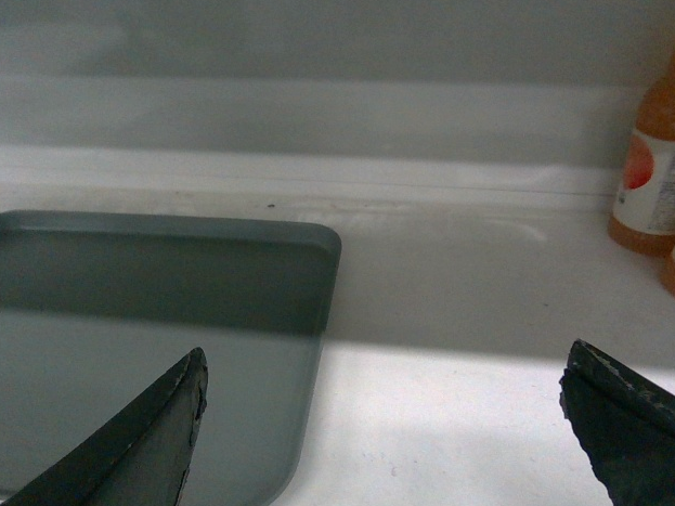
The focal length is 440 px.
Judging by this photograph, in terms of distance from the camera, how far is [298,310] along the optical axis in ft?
1.060

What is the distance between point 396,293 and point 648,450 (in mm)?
271

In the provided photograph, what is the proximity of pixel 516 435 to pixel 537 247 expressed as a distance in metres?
0.202

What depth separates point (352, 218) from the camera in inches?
17.20

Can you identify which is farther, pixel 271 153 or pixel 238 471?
pixel 271 153

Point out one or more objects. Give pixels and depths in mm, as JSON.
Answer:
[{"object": "pale label", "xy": [651, 166], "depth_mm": 340}]

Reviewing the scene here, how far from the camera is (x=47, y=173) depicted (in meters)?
0.515

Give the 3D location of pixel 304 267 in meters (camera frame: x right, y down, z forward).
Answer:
(-0.028, 0.012, 0.367)

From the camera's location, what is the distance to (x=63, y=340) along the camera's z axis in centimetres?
30.6

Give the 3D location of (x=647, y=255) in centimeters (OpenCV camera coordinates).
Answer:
(27.1, 0.2, 37.5)

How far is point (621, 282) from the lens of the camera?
351 mm

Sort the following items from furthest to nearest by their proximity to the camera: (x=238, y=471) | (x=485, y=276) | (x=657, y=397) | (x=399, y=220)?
(x=399, y=220)
(x=485, y=276)
(x=238, y=471)
(x=657, y=397)

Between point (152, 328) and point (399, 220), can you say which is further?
point (399, 220)

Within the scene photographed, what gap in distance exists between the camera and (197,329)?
1.014 ft

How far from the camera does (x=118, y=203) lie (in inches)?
18.80

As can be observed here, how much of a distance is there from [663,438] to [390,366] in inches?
8.55

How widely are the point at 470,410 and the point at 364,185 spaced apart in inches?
10.54

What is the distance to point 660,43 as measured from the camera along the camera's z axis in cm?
35.0
